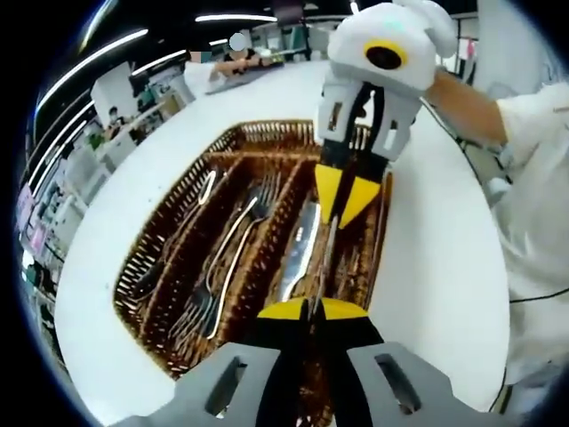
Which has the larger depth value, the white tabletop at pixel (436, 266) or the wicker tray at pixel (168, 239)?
The more distant is the wicker tray.
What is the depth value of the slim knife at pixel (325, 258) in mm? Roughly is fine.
Roughly 149 millimeters.
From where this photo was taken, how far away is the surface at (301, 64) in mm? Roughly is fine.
It's roughly 1114 millimeters from the lens.
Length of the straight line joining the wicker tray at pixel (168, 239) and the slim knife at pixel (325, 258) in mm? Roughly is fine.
Close to 217 millimeters.
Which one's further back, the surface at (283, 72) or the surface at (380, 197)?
The surface at (283, 72), by depth.
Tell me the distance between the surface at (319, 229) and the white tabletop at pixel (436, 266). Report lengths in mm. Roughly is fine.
Just about 136 millimeters.
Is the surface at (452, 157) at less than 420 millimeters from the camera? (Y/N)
Y
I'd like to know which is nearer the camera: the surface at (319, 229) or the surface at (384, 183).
Closer: the surface at (319, 229)
